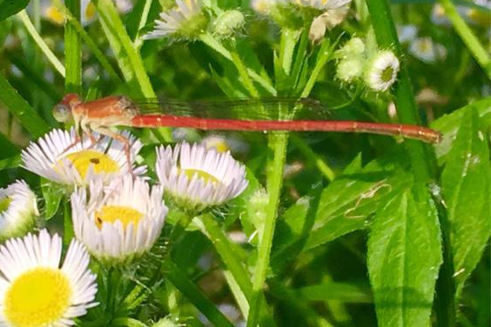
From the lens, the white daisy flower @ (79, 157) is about 14.6 centimeters away.
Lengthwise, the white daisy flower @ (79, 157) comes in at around 1.2 centimeters.
